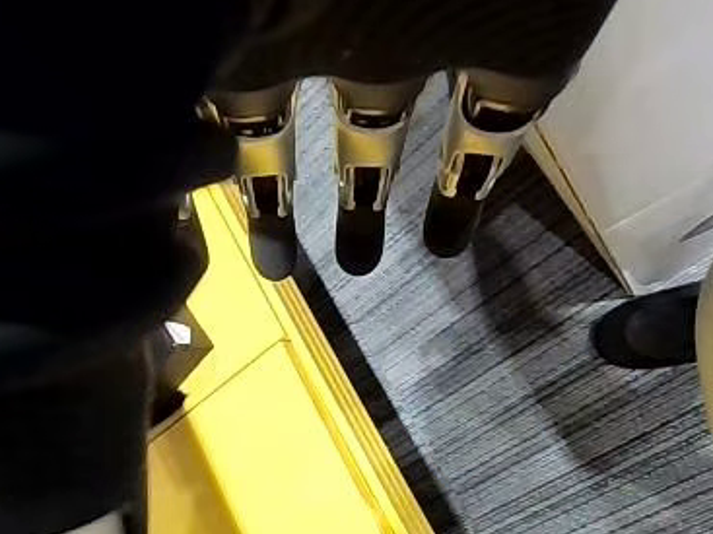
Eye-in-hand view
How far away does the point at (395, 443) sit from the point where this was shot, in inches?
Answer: 24.6 inches
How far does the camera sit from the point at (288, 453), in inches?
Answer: 17.1 inches
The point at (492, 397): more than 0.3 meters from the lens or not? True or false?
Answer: true
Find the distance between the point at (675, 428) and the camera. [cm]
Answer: 51.2 centimeters
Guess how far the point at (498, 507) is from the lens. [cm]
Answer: 57.3 centimeters
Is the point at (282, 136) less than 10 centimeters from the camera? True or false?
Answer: false
